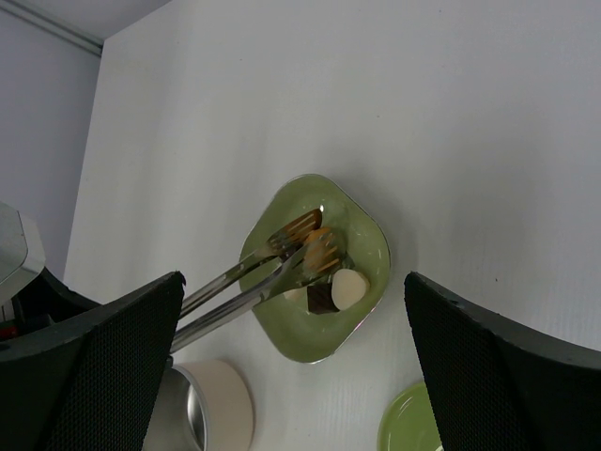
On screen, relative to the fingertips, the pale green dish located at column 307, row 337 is lower.
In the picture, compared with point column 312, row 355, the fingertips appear higher.
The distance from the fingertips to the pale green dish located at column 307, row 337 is 20.0 centimeters.
